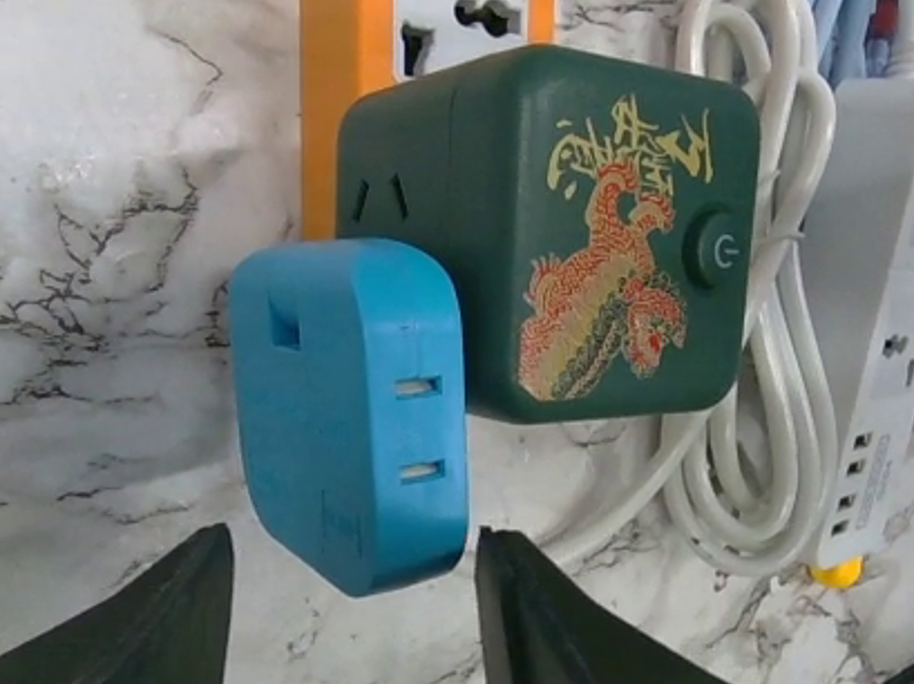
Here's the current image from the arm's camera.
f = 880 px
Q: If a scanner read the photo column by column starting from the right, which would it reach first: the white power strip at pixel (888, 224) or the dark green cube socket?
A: The white power strip
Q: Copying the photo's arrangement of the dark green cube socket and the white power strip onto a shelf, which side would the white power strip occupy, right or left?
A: Right
